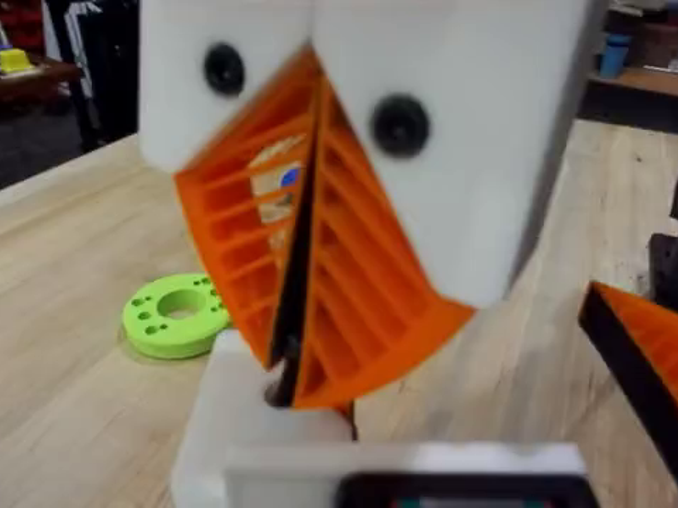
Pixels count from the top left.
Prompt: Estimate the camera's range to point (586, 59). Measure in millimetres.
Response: 89

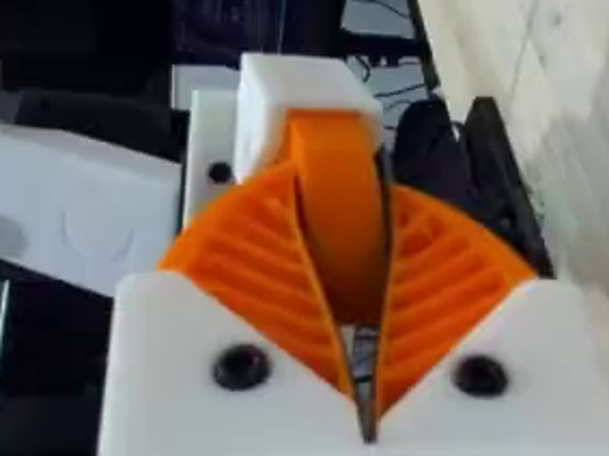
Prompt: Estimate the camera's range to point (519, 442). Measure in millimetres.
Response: 106

